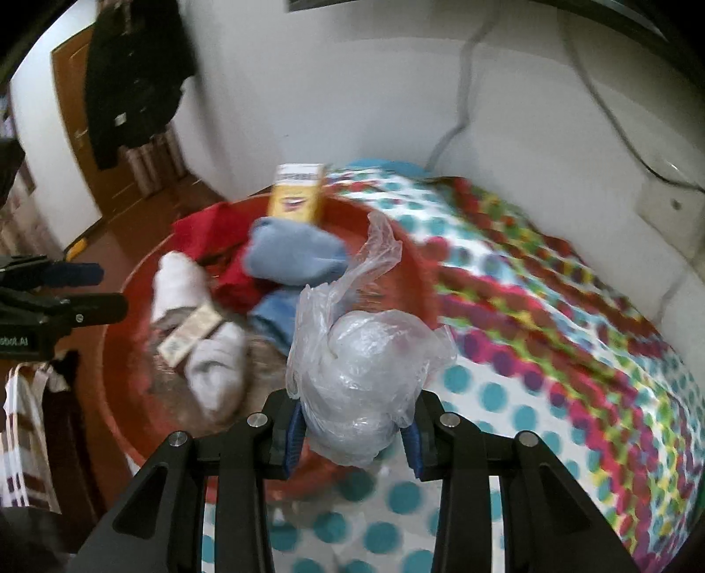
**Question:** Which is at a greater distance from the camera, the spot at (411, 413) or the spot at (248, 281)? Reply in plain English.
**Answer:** I'd go with the spot at (248, 281).

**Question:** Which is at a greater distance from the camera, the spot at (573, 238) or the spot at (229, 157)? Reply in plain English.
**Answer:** I'd go with the spot at (229, 157).

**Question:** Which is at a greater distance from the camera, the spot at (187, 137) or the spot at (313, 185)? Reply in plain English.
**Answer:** I'd go with the spot at (187, 137).

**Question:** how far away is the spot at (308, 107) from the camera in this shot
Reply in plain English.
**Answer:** It's roughly 461 millimeters from the lens.

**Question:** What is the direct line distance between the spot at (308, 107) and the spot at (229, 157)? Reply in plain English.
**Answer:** approx 714 millimeters

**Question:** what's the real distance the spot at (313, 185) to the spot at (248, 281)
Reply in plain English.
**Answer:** Close to 128 millimeters.

